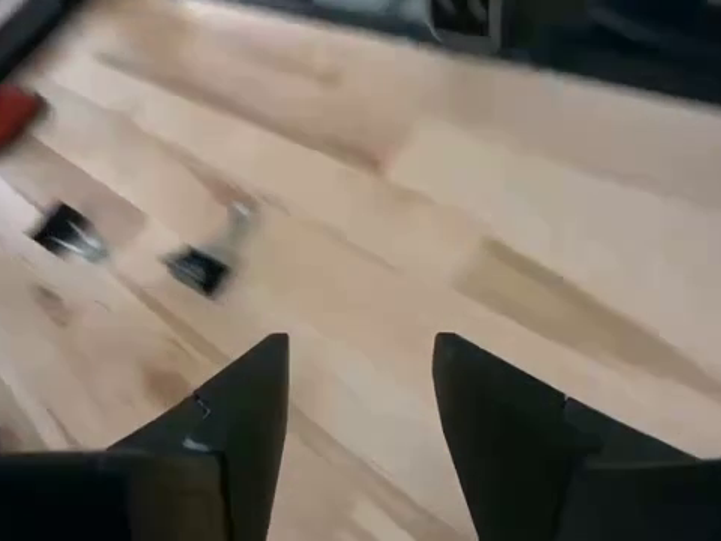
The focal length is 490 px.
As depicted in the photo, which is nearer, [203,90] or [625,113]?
[625,113]

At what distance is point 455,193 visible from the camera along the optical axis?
9.94 inches

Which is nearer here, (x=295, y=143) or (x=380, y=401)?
(x=380, y=401)

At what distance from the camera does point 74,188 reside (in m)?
0.35

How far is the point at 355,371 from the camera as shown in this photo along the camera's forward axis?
22.1 centimetres

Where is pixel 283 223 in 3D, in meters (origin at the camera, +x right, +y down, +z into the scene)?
(-0.044, -0.027, 0.275)

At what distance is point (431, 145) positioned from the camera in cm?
27.2

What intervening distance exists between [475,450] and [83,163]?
0.38 meters

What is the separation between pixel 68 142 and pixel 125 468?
0.43 metres

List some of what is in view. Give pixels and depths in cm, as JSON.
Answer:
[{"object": "clips", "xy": [200, 269], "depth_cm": 26.9}]

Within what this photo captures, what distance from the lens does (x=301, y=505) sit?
0.20m

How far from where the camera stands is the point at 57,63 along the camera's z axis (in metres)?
0.46

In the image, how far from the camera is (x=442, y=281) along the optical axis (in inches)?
9.08

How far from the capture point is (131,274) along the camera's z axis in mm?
290

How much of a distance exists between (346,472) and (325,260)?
4.12 inches

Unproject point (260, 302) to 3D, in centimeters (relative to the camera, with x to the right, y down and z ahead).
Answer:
(-5.3, 1.7, 25.3)

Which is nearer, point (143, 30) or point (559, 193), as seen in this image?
point (559, 193)

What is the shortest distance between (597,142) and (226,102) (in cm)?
24.1
